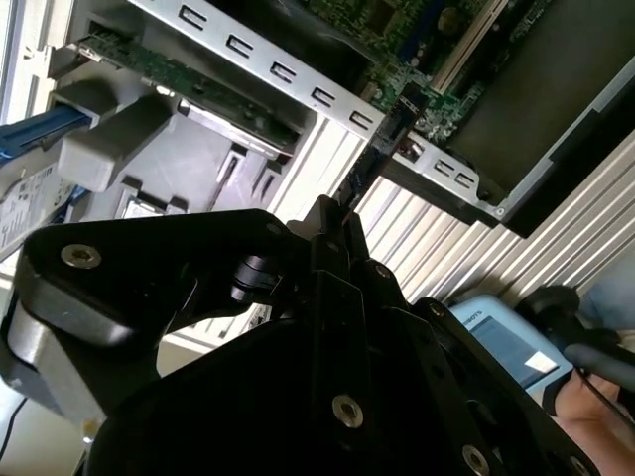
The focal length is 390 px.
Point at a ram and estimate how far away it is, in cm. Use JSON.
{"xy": [369, 167], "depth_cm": 14.8}
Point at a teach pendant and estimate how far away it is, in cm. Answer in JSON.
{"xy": [505, 342], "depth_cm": 48.2}
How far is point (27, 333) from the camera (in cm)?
6.9
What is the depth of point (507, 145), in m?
0.290
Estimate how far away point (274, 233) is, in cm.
11.1
